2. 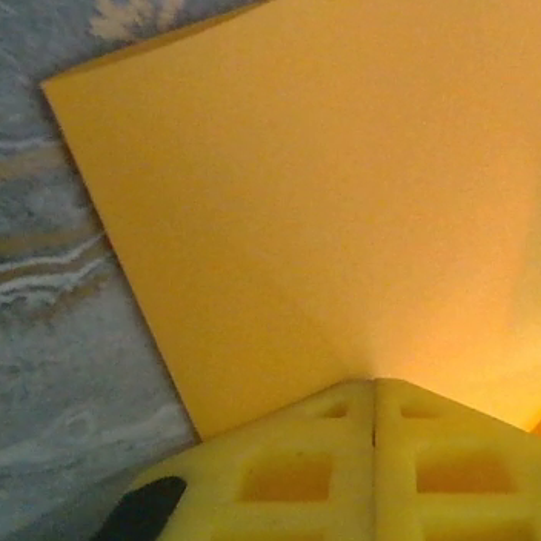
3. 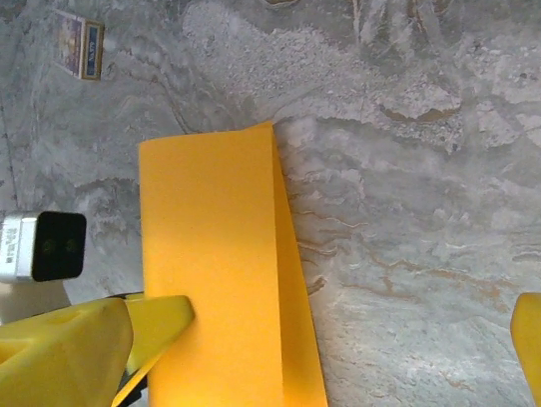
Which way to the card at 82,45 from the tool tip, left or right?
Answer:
Left
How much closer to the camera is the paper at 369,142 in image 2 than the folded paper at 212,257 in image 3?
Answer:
14.2 centimeters
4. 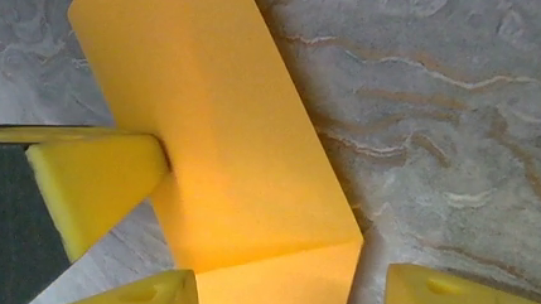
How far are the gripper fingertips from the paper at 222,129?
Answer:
About 5.3 centimeters
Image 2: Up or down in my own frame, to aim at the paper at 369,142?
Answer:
Up
